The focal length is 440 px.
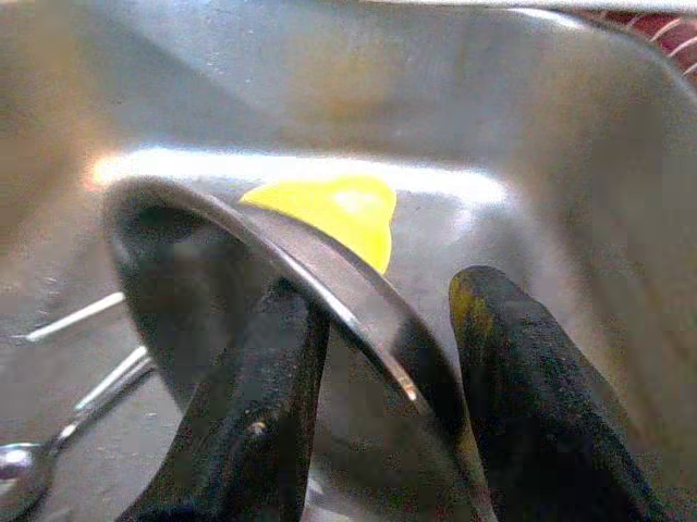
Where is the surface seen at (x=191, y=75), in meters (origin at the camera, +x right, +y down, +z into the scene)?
(-0.108, -0.125, 0.299)

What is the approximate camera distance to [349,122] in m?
0.316

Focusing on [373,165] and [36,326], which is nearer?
[36,326]

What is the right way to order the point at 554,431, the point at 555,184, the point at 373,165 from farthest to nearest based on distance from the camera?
the point at 373,165, the point at 555,184, the point at 554,431

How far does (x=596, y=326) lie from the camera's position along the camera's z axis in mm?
245

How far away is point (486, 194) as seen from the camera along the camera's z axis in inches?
13.01

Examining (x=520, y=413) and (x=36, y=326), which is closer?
(x=520, y=413)

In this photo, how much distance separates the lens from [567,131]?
0.901 feet

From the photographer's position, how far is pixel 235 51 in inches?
11.26

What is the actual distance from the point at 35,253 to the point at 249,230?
0.275 metres

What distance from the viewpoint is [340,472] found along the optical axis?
0.151 m

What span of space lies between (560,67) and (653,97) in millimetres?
57

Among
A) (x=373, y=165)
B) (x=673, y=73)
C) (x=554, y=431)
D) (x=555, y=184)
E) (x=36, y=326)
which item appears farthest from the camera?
(x=373, y=165)

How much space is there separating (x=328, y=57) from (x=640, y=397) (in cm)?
26.2

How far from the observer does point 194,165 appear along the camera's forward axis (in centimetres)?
34.0

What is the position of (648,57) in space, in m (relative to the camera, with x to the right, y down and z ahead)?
(0.162, -0.108, 0.234)

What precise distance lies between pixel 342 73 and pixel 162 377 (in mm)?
218

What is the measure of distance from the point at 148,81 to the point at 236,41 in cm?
7.1

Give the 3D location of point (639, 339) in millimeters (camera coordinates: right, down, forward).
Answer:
(146, 42, 217)

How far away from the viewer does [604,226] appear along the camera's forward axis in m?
0.253

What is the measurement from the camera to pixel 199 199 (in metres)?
0.092

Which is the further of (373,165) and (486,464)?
(373,165)

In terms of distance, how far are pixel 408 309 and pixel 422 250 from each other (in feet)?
0.761
